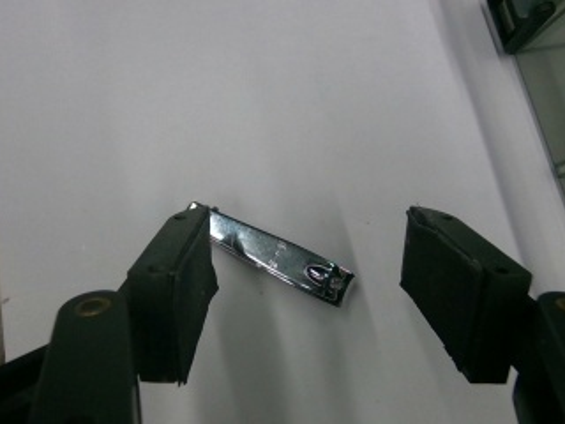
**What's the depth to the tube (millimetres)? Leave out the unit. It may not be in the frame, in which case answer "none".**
none

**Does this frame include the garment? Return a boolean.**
False

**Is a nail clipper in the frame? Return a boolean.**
True

